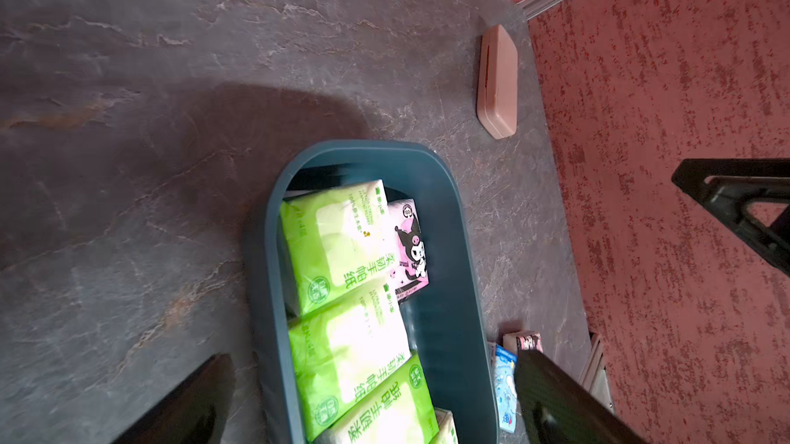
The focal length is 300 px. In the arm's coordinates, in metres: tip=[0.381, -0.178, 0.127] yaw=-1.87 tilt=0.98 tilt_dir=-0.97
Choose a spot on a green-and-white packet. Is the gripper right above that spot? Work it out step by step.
Green-and-white packet: at (385, 430)
Going straight down, the gripper lands at: (288, 339)
Error right in the picture ≈ 0.059 m
Error up in the picture ≈ -0.051 m
Picture right, in the arm's axes = (cos(yaw), sin(yaw)) = (cos(-1.87), sin(-1.87)) = (-0.295, -0.956)
Picture up, in the arm's axes = (-sin(yaw), cos(yaw)) = (0.956, -0.295)
Move = error right × picture right + error up × picture up = 0.059 × (-0.295, -0.956) + (-0.051) × (0.956, -0.295) = (-0.066, -0.041) m
New position = tip + move = (0.381, -0.178) + (-0.066, -0.041) = (0.315, -0.219) m
Distance to move = √((-0.066)² + (-0.041)²) = 0.078 m
Lined up (within 0.02 m)? 0.078 ≥ 0.02, so no
